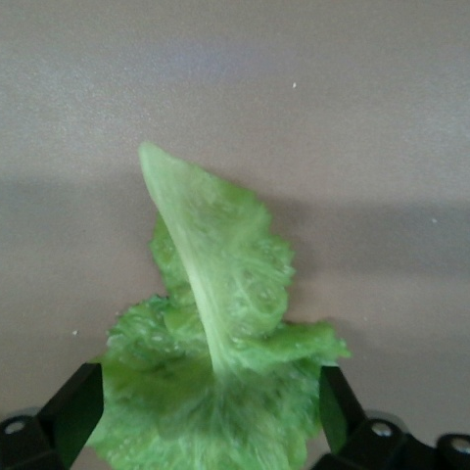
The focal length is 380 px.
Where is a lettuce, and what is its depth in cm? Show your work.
Location: (211, 379)
Edge pixels: (133, 306), (345, 348)
Span in pixels = √((345 − 133)² + (348 − 306)²) = 216 px
Physical span ≈ 9.2 cm
Distance = focal length × physical span ÷ span in pixels = 380 × 9.2 ÷ 216 = 16.2 cm
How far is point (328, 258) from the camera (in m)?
0.162
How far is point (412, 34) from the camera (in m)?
0.146
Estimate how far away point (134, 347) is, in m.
0.168
